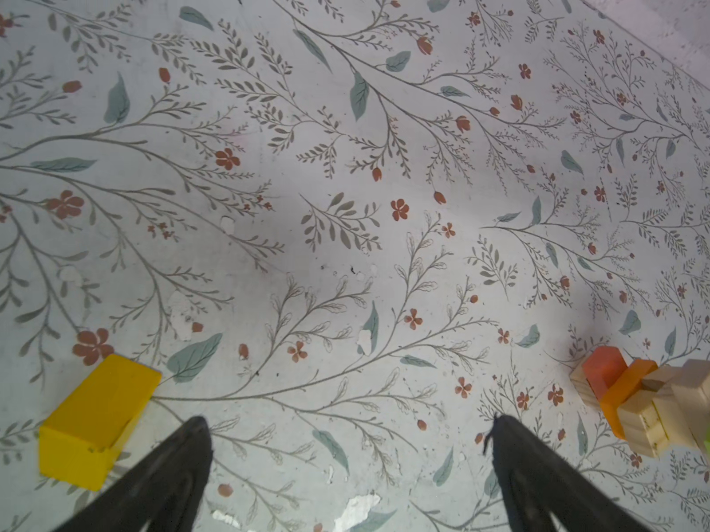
Left or right: which way must the jaws travel to line up with the yellow wood block seen at (656, 381)?
Answer: Right.
After going 43 mm forward, am I still short of the yellow wood block seen at (656, 381)? (Y/N)
Answer: Y.
